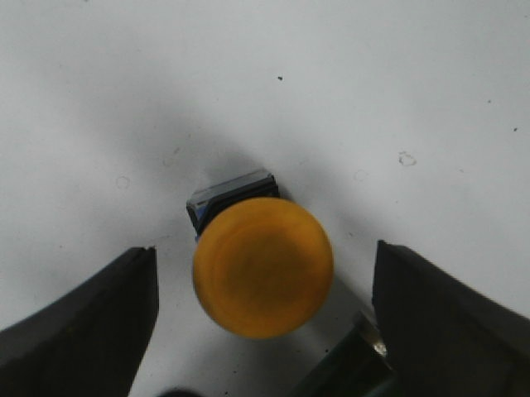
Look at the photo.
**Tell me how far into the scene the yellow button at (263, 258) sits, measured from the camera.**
4.2 inches.

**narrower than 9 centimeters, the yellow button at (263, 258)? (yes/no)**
Yes

